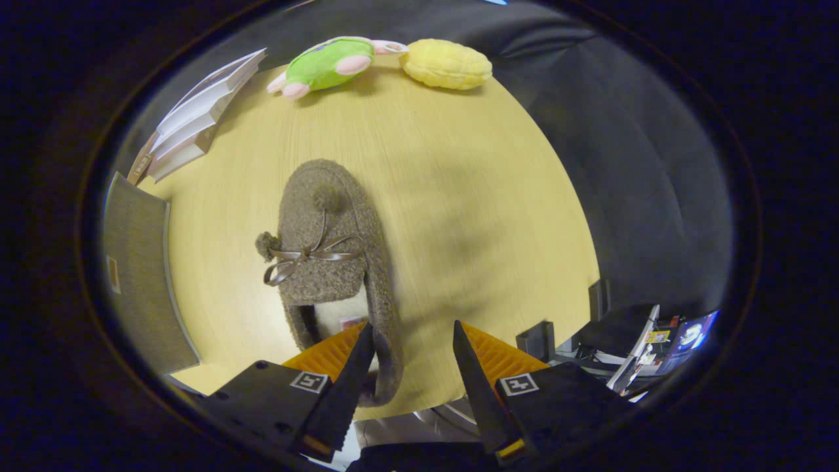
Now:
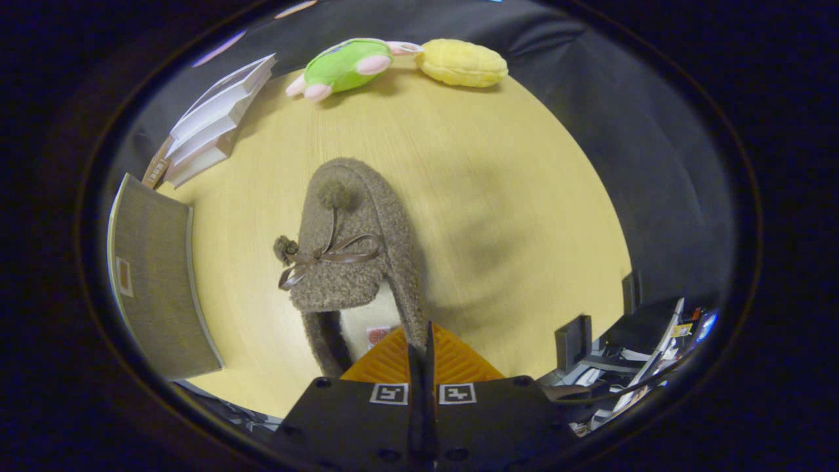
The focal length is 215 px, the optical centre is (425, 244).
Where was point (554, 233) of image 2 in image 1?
[522, 237]
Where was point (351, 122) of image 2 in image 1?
[328, 120]
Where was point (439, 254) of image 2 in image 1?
[404, 256]
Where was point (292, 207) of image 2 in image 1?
[264, 205]
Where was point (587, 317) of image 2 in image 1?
[549, 323]
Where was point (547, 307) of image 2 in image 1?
[511, 310]
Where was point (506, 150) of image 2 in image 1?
[479, 154]
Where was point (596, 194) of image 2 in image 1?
[569, 200]
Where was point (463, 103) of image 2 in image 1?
[442, 105]
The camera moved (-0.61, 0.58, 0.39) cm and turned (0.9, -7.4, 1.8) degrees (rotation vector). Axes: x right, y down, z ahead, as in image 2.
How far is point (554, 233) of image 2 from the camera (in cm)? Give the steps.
Same point in image 1: (522, 237)
Lens distortion: too large to triangulate
Estimated depth ≈ 22.0 cm
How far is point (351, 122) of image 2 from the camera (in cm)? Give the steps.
Same point in image 1: (328, 120)
Lens distortion: too large to triangulate
Estimated depth ≈ 24.4 cm
